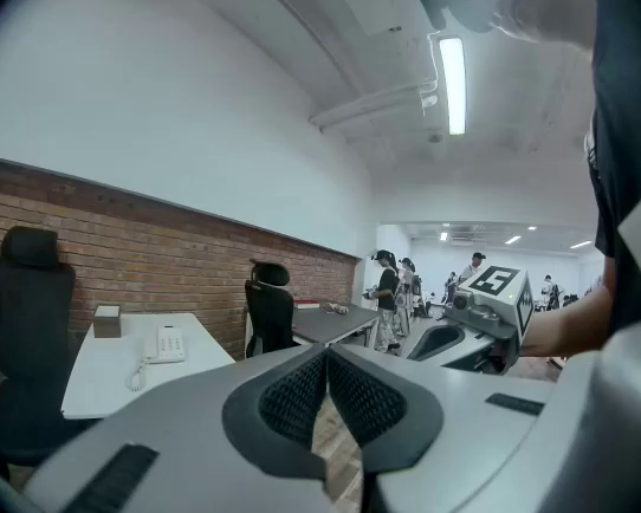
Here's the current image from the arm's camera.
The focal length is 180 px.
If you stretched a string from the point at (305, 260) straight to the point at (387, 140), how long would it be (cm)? Looks like 224.4 cm.
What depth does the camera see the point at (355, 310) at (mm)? Close to 1924 mm.
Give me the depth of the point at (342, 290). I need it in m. The camera is 2.828 m from the point at (342, 290).
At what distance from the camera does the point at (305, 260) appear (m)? It's 2.061 m away.
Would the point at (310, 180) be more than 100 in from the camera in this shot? no
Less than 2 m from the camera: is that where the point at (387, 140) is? no
